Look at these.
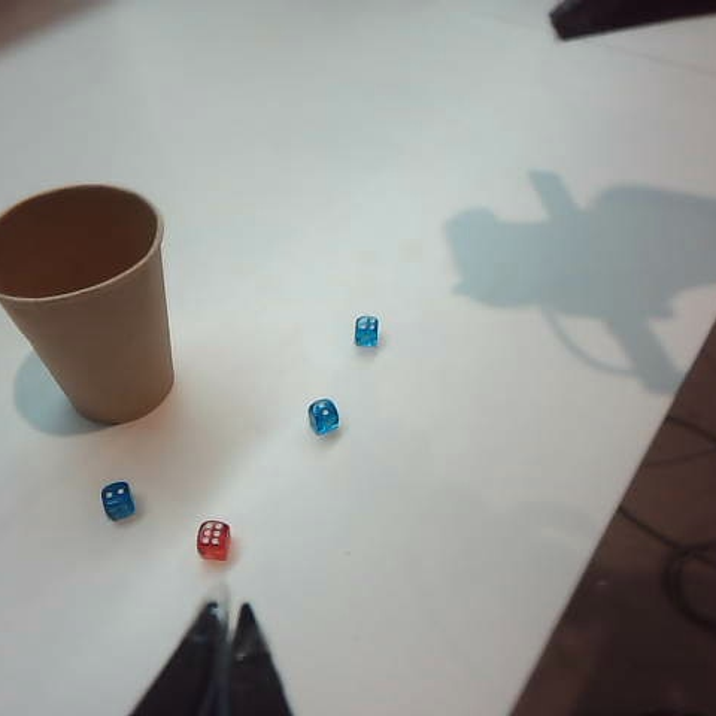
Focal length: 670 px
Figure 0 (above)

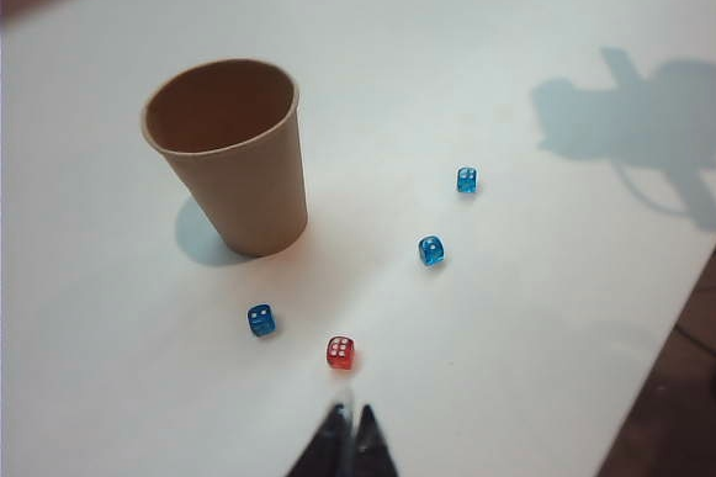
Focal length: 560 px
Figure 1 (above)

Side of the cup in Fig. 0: left.
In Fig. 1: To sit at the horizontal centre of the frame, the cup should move right.
